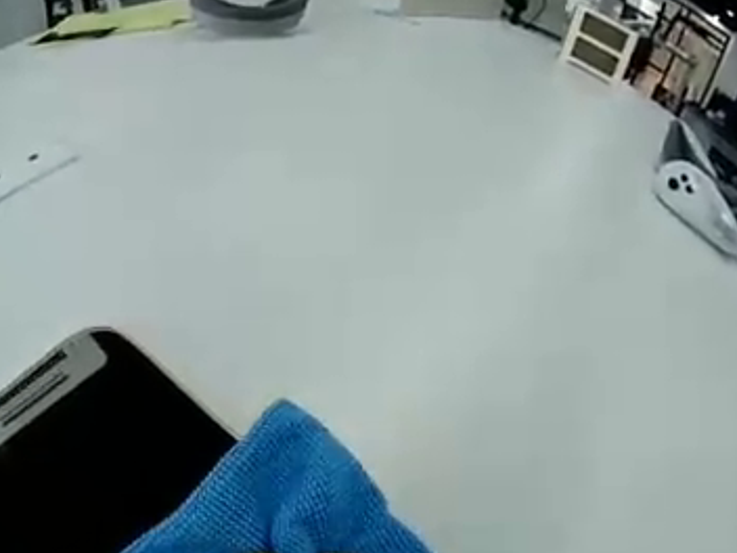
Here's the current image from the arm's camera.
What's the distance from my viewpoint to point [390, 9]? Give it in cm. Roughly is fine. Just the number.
90
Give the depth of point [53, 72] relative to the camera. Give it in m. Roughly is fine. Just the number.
0.40
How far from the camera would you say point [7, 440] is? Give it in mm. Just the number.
115
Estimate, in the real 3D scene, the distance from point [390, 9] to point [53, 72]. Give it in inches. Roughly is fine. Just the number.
30
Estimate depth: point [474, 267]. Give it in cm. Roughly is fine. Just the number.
25
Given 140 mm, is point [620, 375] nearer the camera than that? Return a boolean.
False
